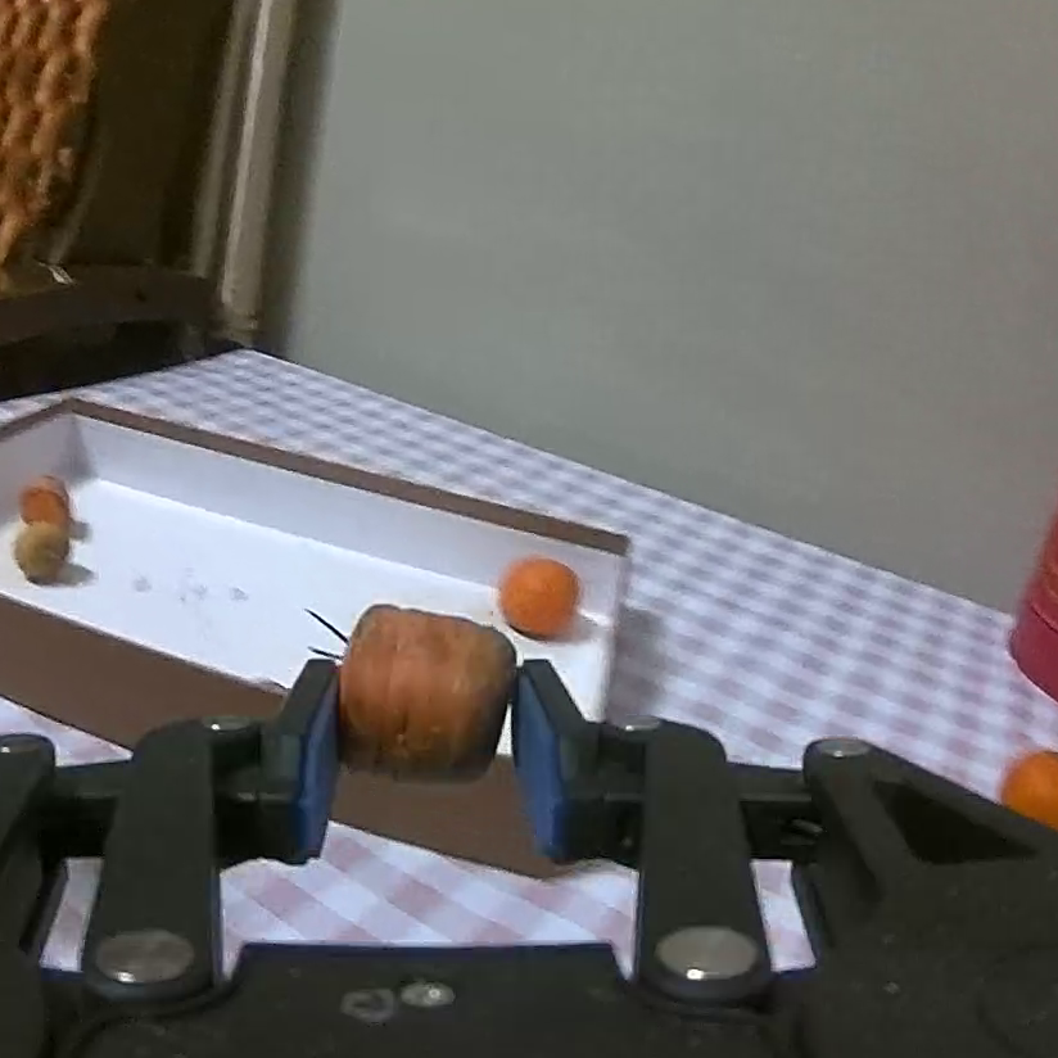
Q1. First claim: the brown fruit at (x=426, y=682) is nearer the camera than the small orange at (x=541, y=595). Second claim: the small orange at (x=541, y=595) is nearer the camera than the brown fruit at (x=426, y=682). Which is false, the second claim or the first claim?
A1. the second claim

Q2. A time-of-flight sensor at the camera times light round trips. Which gives the longer round trip: the brown fruit at (x=426, y=682) or the small orange at (x=541, y=595)?
A2. the small orange

